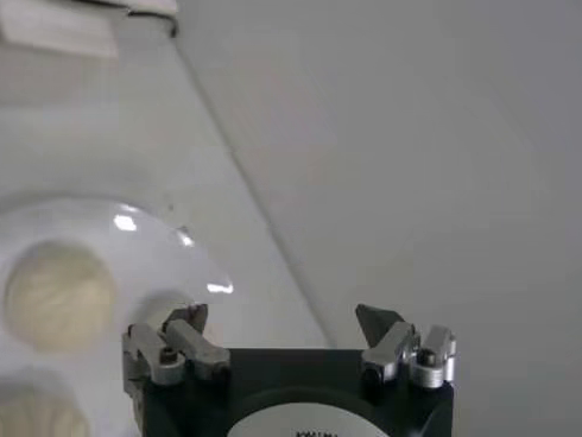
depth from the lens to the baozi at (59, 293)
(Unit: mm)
The baozi at (59, 293) sits about 317 mm away.
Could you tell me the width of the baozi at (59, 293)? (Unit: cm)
About 8.5 cm.
